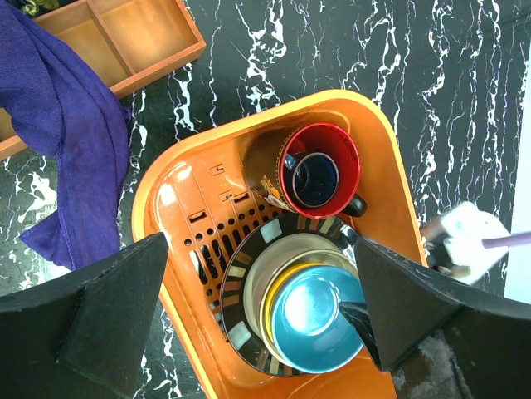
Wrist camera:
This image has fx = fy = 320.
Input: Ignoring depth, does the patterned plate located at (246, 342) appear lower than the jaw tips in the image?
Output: yes
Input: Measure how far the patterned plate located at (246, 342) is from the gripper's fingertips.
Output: 30 cm
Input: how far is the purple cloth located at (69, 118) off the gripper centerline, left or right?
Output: 20 cm left
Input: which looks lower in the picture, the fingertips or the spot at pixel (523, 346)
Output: the spot at pixel (523, 346)
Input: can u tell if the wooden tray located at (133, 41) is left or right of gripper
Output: left
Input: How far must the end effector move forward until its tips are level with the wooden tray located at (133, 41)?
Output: 31 cm
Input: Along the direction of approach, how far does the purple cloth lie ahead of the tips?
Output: 19 cm
